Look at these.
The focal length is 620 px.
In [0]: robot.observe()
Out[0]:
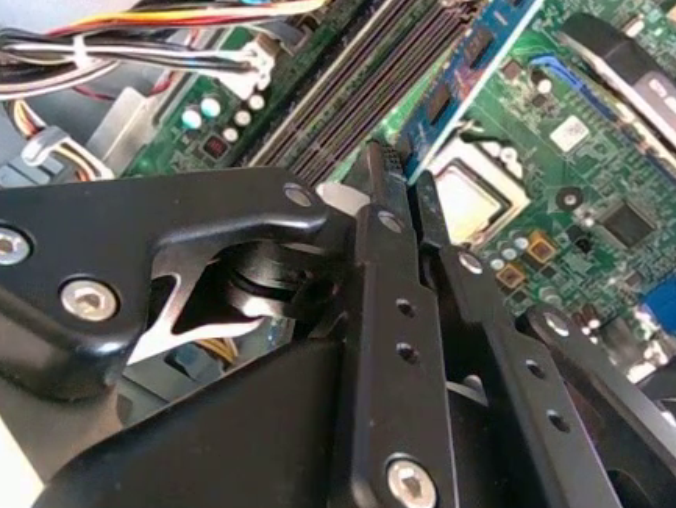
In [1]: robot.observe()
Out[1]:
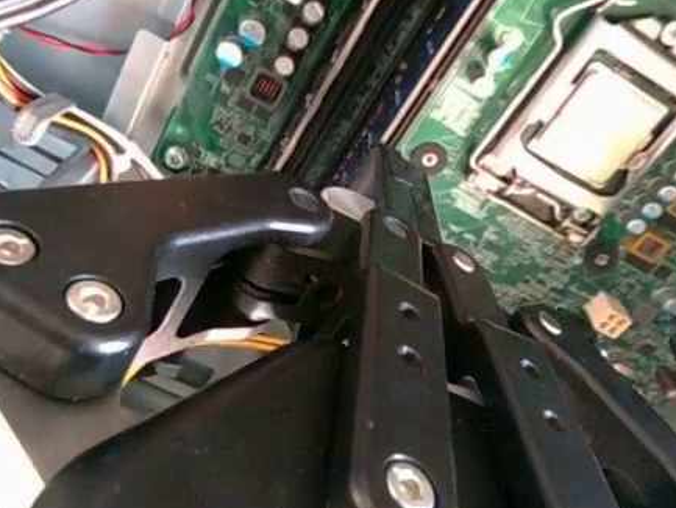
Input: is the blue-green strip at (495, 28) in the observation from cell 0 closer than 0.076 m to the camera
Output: No.
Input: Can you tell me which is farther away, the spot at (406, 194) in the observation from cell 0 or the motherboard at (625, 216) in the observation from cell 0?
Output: The motherboard at (625, 216) in the observation from cell 0.
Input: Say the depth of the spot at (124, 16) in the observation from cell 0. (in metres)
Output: 0.186 m.
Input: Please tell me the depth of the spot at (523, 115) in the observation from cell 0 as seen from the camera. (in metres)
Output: 0.252 m.
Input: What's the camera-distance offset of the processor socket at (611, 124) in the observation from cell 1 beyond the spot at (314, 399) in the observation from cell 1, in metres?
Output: 0.110 m.
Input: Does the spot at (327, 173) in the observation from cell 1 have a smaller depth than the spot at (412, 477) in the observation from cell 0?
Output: No.
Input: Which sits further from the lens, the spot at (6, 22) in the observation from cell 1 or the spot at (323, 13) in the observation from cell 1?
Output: The spot at (323, 13) in the observation from cell 1.
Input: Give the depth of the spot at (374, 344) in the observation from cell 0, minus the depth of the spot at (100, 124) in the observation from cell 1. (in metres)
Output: -0.105 m.
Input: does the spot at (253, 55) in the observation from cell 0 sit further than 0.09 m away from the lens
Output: Yes.
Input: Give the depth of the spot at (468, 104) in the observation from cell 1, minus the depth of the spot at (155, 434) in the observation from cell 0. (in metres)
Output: 0.126 m.
